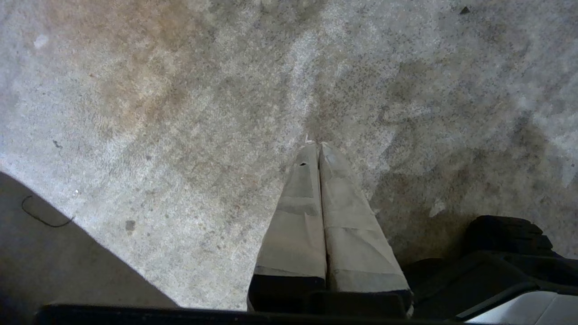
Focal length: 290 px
### Give me the depth of the spot at (42, 243). No need to be exact.
around 56 centimeters

### how far is it the spot at (404, 54) to the spot at (42, 243)
No need to be exact.
around 74 centimeters

### the spot at (404, 54) vs the spot at (114, 238), which is further away
the spot at (114, 238)

